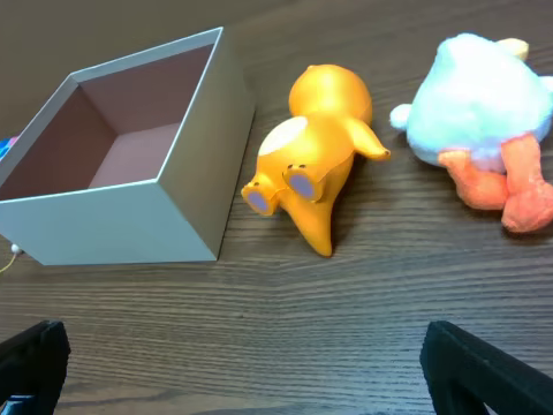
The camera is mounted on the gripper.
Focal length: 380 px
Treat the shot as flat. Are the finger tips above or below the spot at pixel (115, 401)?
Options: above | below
above
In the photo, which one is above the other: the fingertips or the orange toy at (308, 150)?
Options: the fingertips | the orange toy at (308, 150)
the orange toy at (308, 150)
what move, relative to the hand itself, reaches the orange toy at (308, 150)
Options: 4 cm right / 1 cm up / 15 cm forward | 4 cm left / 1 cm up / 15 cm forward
4 cm right / 1 cm up / 15 cm forward
